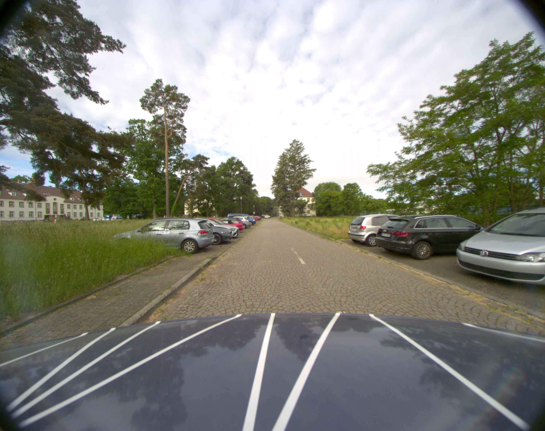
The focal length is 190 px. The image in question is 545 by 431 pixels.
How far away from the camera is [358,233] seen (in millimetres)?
9118

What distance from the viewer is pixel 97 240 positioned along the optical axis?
4.65 metres

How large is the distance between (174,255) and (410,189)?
1279 centimetres

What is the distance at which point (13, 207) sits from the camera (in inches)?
2837

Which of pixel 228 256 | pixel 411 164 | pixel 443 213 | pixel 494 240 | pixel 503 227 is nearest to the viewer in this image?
pixel 494 240

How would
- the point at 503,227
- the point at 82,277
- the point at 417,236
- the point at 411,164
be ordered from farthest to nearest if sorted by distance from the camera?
1. the point at 411,164
2. the point at 417,236
3. the point at 503,227
4. the point at 82,277

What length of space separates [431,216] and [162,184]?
59.9 meters

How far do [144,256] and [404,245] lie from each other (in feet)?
26.6

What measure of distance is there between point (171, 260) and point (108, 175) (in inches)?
201

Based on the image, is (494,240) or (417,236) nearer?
(494,240)

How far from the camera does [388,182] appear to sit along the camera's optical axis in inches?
506

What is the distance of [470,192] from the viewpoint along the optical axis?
1077cm

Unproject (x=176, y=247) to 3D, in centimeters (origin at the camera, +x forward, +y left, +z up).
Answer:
(764, 389, -120)

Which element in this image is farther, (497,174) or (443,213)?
(443,213)

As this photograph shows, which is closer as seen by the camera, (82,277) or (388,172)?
(82,277)

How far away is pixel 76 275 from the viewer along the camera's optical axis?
3.84m

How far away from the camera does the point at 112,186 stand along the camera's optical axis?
806cm

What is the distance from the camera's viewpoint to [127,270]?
188 inches

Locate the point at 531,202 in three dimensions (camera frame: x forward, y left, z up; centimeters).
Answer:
(1223, -1645, 99)

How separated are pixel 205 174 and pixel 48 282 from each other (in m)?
53.8

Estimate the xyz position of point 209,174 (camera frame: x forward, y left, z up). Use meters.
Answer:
(57.28, 19.07, 12.78)

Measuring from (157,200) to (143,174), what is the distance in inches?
285

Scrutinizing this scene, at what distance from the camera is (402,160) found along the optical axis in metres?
13.9
